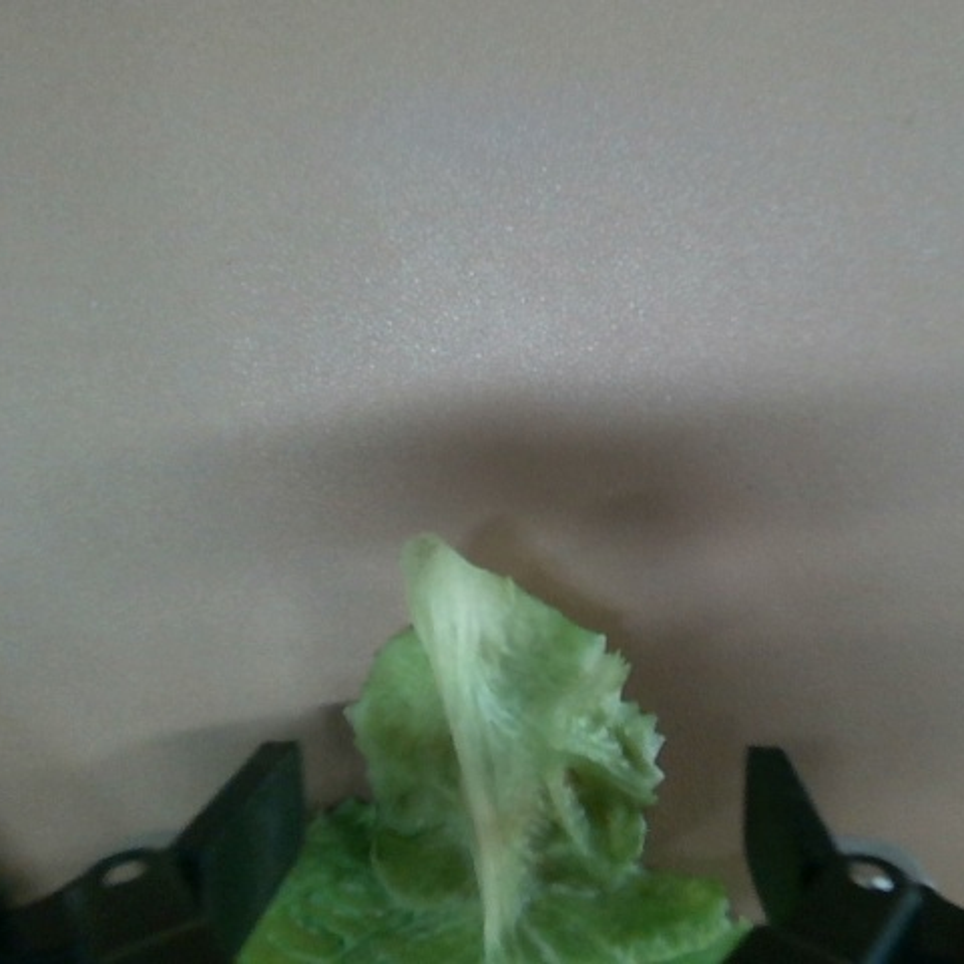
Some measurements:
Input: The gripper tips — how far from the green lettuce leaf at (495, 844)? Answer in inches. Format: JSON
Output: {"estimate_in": 1.0}
